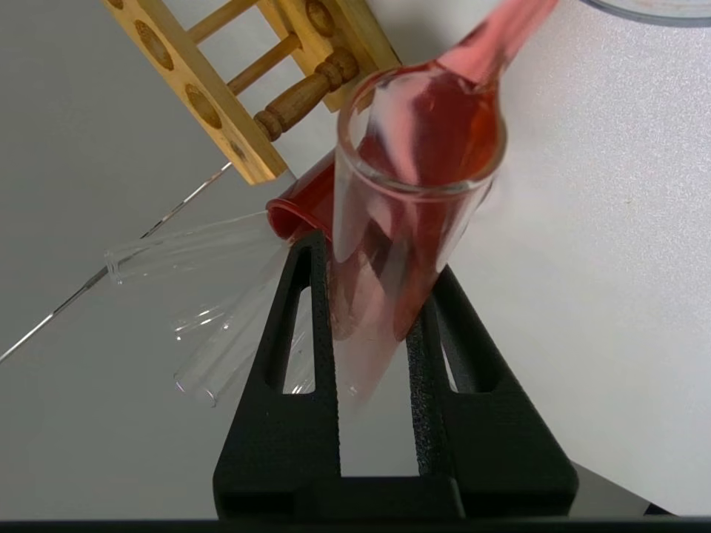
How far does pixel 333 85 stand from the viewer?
9.07 inches

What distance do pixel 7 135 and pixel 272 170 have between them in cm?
26.0

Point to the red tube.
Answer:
(406, 222)

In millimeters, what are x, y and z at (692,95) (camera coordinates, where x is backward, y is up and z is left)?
(-154, 53, -105)

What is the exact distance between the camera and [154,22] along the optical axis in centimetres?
17.3

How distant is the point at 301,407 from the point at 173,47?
0.516ft

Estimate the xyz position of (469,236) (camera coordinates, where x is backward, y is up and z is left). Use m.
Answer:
(-0.307, 0.019, -0.072)

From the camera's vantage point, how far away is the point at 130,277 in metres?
0.382

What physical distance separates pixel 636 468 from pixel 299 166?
14.03 inches

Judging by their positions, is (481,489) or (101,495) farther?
(101,495)

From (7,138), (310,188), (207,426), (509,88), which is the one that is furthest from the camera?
(207,426)

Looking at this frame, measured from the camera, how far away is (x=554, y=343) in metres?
0.328

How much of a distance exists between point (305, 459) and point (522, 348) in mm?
325

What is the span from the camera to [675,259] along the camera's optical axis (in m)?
0.206

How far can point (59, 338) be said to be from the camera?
362mm

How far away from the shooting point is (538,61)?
18.3cm

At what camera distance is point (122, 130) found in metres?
0.365

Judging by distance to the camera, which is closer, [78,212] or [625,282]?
[625,282]
